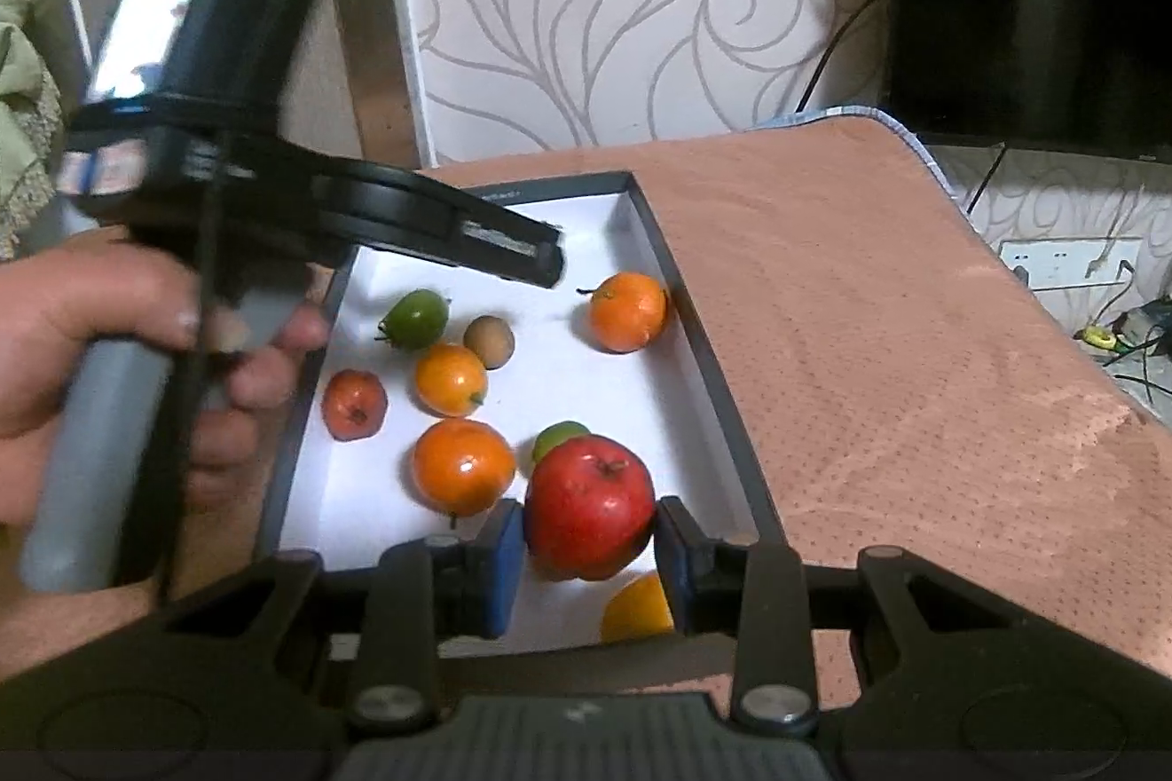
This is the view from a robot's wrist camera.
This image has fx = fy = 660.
Q: Suppose the wrist-camera picture is spun 180 degrees. Of the mandarin at (625, 311) or the apple, which ends up closer to the image's bottom? Format: JSON
A: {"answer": "the mandarin"}
Q: A laser rangefinder at the camera fires one pulse that strikes both the mandarin at (625, 311) and the apple. Does the reflection off the mandarin at (625, 311) come back earlier? Format: JSON
A: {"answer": "no"}
